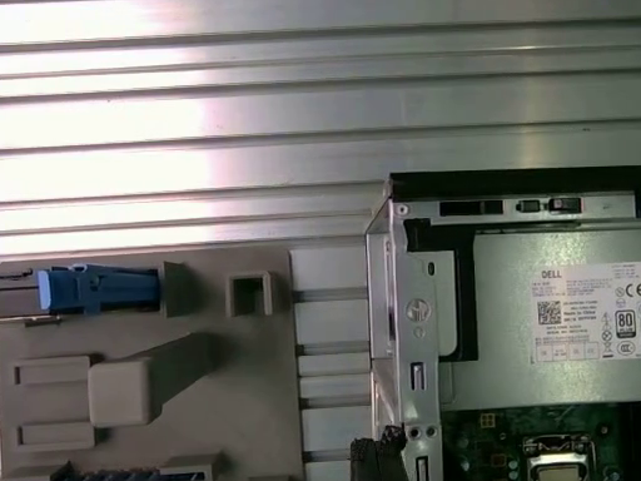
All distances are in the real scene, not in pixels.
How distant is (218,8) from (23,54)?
0.15 metres

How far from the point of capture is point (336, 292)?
1.206ft

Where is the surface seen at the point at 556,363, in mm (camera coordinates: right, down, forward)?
(103, 54, 207)

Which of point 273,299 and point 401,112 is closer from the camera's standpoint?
point 273,299

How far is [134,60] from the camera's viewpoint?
385 millimetres

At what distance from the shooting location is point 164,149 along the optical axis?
14.94 inches

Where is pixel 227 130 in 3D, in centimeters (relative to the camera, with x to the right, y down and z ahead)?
(-6.9, -8.2, 37.9)

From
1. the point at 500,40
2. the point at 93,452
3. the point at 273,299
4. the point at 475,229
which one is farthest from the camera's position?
the point at 500,40

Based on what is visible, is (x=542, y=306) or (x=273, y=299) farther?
(x=273, y=299)

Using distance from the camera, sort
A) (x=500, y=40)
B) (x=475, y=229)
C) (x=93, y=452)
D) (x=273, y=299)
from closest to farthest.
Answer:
1. (x=475, y=229)
2. (x=273, y=299)
3. (x=93, y=452)
4. (x=500, y=40)

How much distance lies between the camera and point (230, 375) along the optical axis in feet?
1.18

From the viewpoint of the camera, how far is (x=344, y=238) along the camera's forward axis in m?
0.37

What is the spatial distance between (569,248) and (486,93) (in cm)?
20.4

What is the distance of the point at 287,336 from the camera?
0.36 m

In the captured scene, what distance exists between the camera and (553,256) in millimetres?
210

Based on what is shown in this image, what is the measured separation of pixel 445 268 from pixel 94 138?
29.8cm

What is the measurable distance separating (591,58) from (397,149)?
167 millimetres

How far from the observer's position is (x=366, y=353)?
364 mm

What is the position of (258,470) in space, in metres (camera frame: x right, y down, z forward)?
(-0.045, 0.167, 0.353)

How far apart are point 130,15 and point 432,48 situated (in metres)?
0.23

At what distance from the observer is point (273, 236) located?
0.37 meters

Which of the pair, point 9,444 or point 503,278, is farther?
point 9,444

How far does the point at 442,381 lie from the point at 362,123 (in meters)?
0.23
